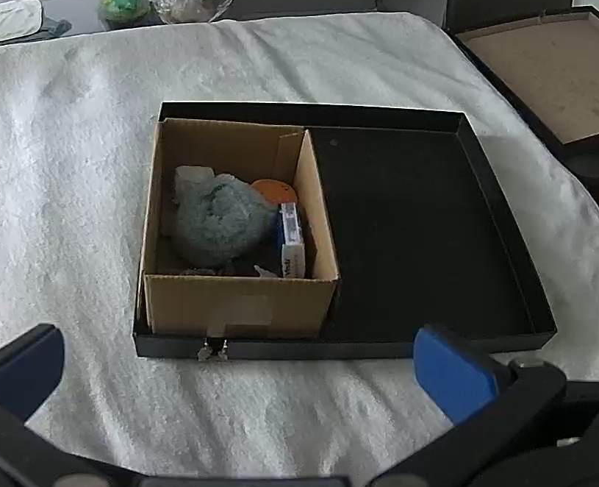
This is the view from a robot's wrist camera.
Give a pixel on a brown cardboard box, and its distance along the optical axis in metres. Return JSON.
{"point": [241, 296], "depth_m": 0.416}
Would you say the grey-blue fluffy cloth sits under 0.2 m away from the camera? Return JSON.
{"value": false}
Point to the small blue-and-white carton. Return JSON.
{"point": [292, 242]}
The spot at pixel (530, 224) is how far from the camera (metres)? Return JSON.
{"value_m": 0.630}
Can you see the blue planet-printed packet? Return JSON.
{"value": false}
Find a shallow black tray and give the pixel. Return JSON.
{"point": [431, 223]}
